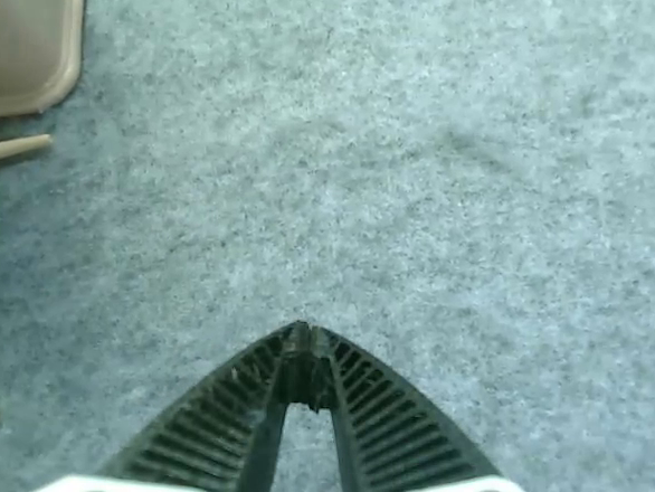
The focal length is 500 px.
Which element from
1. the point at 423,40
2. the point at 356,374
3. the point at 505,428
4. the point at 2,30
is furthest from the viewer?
the point at 423,40

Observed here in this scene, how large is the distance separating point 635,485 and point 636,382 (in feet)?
0.09

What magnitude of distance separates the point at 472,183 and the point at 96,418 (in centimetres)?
13.7

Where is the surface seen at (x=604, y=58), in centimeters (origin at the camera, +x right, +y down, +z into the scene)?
(10.5, -7.1, 18.8)

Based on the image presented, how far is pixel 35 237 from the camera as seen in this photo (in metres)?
0.17

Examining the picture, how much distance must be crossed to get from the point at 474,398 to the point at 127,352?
0.339ft

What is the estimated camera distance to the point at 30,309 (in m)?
0.16

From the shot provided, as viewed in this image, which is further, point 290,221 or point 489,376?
point 290,221

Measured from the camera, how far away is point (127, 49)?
0.654 feet

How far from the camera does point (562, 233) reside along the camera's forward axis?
0.16 metres

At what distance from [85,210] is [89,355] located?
4.9 cm

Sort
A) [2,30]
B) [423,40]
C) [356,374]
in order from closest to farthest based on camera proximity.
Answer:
1. [356,374]
2. [2,30]
3. [423,40]

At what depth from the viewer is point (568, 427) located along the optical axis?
141mm

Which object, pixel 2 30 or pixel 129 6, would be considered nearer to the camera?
pixel 2 30

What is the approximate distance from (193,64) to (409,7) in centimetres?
8.8

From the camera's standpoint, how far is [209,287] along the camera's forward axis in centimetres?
16.1

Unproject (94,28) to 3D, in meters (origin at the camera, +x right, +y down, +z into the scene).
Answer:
(-0.093, -0.087, 0.205)

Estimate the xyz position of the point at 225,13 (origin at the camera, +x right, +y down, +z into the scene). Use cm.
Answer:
(-4.1, -9.3, 20.4)

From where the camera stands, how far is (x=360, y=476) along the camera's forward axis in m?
0.08

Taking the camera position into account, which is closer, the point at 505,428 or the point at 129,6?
the point at 505,428

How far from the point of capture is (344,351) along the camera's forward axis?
11.1 centimetres

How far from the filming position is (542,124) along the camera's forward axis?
17.8 cm

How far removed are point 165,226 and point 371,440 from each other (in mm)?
111
